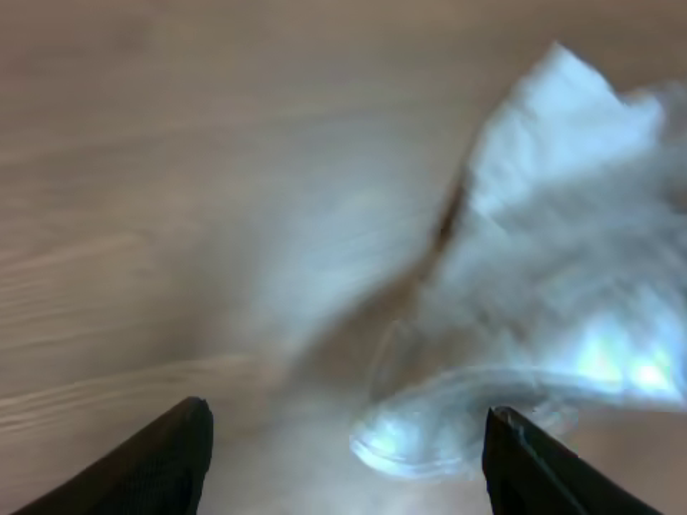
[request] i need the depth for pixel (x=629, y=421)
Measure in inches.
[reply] About 18.6 inches
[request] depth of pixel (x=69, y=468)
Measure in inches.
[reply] About 15.3 inches
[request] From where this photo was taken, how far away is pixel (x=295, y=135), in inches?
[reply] About 17.9 inches
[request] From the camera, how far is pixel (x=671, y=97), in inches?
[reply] About 20.2 inches
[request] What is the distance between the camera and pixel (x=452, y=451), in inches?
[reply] About 17.0 inches
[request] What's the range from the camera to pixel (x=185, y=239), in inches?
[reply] About 16.8 inches
